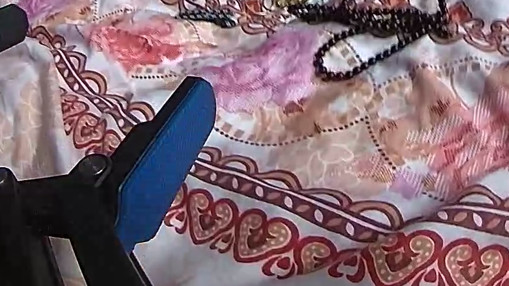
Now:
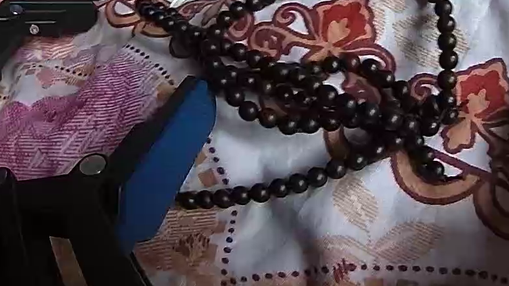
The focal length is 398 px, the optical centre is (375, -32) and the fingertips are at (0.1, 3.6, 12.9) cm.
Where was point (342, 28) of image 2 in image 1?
[395, 0]
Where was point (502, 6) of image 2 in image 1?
out of view
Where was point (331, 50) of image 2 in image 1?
[392, 8]
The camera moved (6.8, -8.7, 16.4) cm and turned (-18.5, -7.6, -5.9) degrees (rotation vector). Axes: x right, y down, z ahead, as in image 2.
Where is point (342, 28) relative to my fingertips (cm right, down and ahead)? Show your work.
Same point in image 1: (395, 0)
Lens distortion: small
Corrected for the turn = (395, 0) rotated by (18.5, 7.6, 5.9) degrees = (453, -126)
Disparity in y = -126 - 28 = -154 px
Pixels from centre = -126 - (-32) = -94 px
Depth = (focal length · move down - pixels from centre · move ahead) / disparity = (398 · (-8.7) - (-94) · 16.4) / (-154) = (-3462.6 - (-1541.6)) / (-154) = -1921 / (-154) = 12.5 cm
Right of the camera = (x - centre x) · depth / focal length = (342 - 375) · 12.5 / 398 = -1.0 cm
Down from the camera = (y - centre y) · depth / focal length = (28 - (-32)) · 12.5 / 398 = 1.9 cm
From the fingertips = (right, down, depth) - fingertips = (-1.0, 1.9, 12.5) - (0.1, 3.6, 12.9) = (-1.1, -1.7, -0.4) cm
Would closing now pinch that exact spot? maybe
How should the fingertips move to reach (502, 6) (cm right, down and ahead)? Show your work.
Same point in image 1: out of view, so can't triangulate
Depth ≈ 12.2 cm
Right of the camera = (x - centre x) · depth / focal length = (502 - 375) · 12.2 / 398 = 3.9 cm
Down from the camera = (y - centre y) · depth / focal length = (6 - (-32)) · 12.2 / 398 = 1.2 cm
From the fingertips = (right, down, depth) - fingertips = (3.9, 1.2, 12.2) - (0.1, 3.6, 12.9) = (3.8, -2.4, -0.7) cm
Would closing now pinch that exact spot? no
